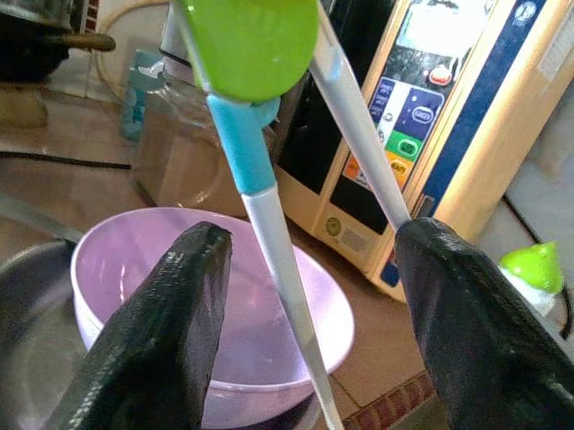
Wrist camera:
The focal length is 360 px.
The z-distance from the camera to the utensils at <270, 207> is seven centimetres.
The 3D distance between the surface at <126, 176> and the lilac bowl at <256, 327> comes to twenty-eight centimetres.
In this photo, of the lilac bowl at <256, 327> and the surface at <126, 176>, the more distant one is the surface at <126, 176>.
The estimated depth of the surface at <397, 107> from the camera is thirty-two centimetres.
The distance separating the surface at <499, 152> and the utensils at <270, 207> is roughly twenty-eight centimetres.
